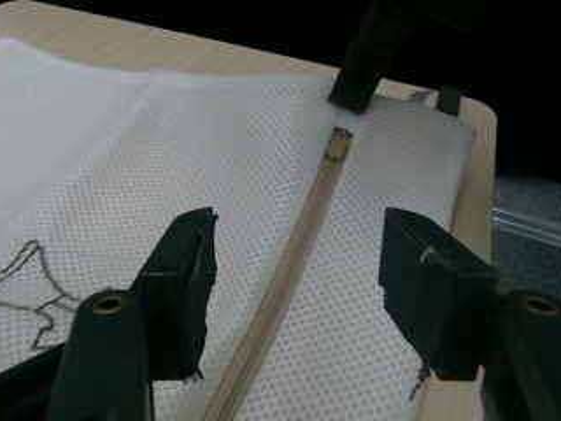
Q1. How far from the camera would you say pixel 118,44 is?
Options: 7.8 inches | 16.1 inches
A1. 16.1 inches

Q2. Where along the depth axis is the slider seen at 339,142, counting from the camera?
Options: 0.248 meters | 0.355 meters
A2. 0.248 meters

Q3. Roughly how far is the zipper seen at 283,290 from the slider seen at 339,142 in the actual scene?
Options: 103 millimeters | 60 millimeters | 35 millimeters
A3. 103 millimeters

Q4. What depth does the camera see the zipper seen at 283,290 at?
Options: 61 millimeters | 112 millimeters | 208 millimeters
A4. 208 millimeters

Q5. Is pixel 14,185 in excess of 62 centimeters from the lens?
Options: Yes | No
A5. No

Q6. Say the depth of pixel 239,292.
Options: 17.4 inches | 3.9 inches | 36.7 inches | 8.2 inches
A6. 8.2 inches

